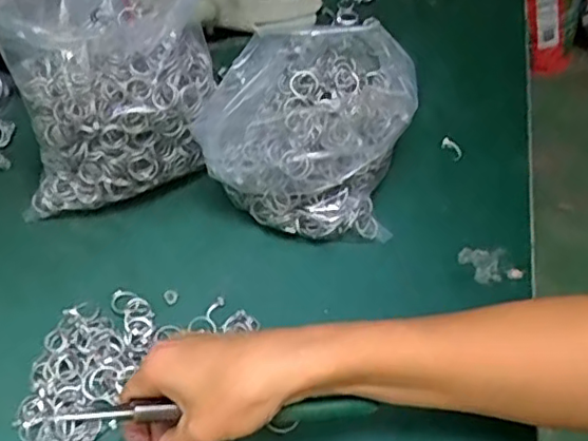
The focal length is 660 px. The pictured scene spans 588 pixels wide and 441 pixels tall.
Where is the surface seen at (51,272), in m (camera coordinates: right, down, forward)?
(-0.188, 0.040, 0.512)

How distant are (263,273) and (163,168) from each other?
0.12 meters

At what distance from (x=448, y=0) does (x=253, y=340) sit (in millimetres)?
509

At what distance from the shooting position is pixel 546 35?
177.8cm

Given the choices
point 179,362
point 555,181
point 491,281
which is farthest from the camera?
point 555,181

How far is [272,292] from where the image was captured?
0.50 meters

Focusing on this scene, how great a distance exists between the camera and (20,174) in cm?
58.2

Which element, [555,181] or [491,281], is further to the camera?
[555,181]

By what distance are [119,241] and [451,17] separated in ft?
1.38

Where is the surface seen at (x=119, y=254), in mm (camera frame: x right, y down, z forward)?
(-136, 27, 516)

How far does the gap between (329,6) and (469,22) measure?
0.488ft

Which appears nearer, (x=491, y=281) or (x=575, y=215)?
(x=491, y=281)

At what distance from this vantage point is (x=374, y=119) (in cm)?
49.7

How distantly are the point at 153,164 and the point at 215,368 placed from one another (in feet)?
0.76

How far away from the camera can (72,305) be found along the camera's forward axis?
0.49 meters

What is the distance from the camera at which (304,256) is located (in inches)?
20.15

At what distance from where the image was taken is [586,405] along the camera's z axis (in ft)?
1.13

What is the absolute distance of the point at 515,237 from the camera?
1.650 feet

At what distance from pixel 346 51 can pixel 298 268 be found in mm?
176

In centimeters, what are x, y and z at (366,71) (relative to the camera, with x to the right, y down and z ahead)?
(5.7, -11.7, 51.8)

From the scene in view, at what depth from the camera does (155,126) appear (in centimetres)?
49.6

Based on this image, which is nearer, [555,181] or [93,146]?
[93,146]

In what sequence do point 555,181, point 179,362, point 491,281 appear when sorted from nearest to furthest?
point 179,362 → point 491,281 → point 555,181
